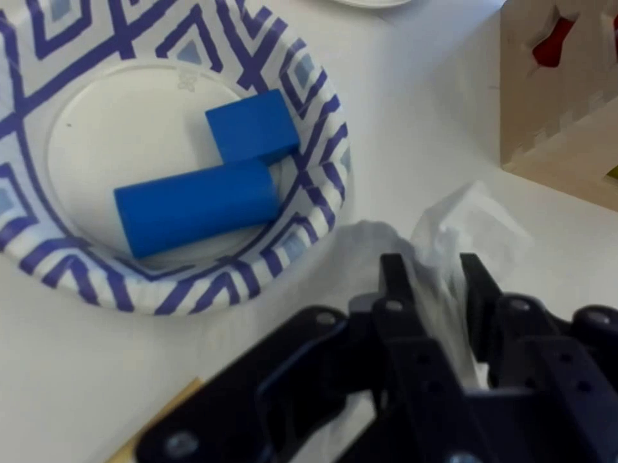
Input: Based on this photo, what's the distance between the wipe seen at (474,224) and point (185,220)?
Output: roughly 0.116 m
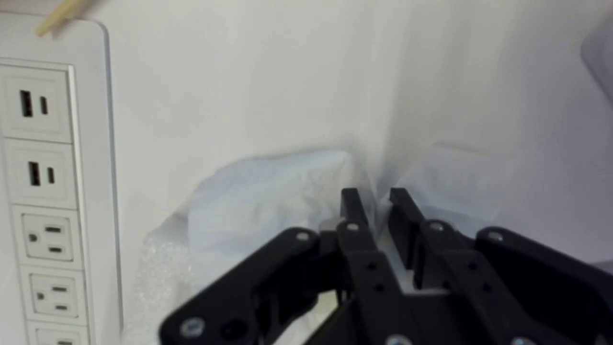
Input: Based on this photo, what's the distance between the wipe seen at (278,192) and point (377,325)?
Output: roughly 0.114 m
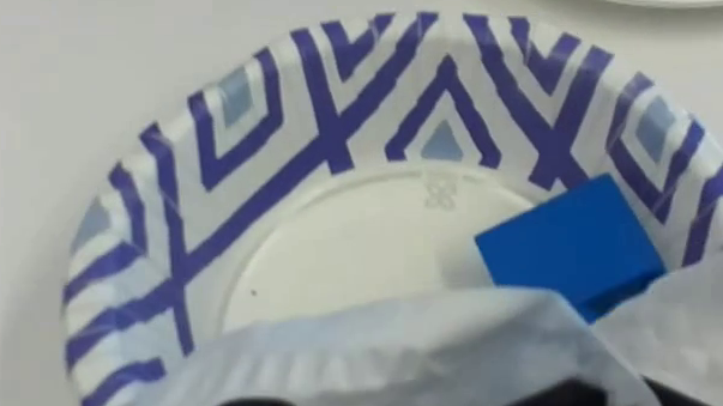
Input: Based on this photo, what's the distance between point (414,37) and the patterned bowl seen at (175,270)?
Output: roughly 0.081 m
